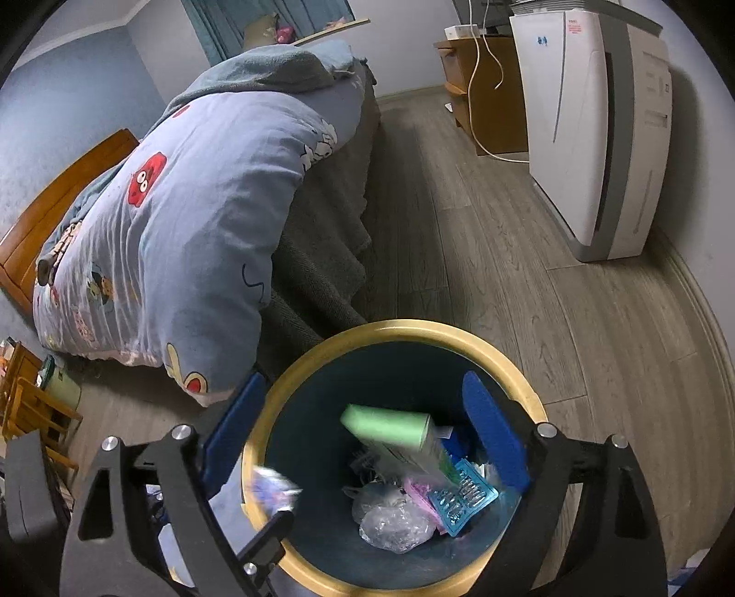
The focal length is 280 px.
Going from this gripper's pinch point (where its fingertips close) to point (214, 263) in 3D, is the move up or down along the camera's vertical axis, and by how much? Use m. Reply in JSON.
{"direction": "up", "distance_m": 0.063}

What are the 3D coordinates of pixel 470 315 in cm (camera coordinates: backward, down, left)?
(-55.2, 2.9, -21.9)

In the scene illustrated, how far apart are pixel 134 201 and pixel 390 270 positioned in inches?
22.86

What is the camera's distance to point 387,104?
2.085 metres

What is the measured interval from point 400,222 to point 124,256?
28.33 inches

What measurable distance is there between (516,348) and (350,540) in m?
0.425

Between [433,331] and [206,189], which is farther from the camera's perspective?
[433,331]

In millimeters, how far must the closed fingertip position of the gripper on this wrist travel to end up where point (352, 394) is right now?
194

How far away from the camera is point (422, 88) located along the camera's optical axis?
79.85 inches

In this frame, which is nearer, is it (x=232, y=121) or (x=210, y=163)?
(x=210, y=163)

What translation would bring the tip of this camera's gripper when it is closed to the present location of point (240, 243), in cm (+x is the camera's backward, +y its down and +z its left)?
(-5.8, -7.8, 9.0)

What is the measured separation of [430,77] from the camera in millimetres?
1915

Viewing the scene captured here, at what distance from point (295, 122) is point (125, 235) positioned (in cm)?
26.9

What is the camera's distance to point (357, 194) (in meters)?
0.634

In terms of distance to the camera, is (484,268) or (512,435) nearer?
(512,435)

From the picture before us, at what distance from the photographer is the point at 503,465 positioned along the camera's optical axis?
0.069m

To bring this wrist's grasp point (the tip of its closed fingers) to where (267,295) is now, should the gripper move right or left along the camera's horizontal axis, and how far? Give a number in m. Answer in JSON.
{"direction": "left", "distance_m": 0.080}

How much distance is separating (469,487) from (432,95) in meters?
2.649

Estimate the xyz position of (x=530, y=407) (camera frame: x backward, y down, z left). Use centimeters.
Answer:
(-17.6, 8.1, -12.7)

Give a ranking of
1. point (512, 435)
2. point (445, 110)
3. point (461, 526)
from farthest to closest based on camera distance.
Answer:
point (445, 110), point (461, 526), point (512, 435)

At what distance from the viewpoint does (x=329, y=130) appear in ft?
1.018

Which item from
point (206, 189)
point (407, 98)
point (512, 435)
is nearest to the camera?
point (512, 435)

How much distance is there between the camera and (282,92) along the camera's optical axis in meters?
0.325

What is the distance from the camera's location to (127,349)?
0.446 m

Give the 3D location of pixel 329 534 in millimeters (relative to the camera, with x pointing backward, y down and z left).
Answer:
(-228, 254, 37)

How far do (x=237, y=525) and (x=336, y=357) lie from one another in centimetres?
21.3

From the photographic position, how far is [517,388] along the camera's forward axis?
190mm
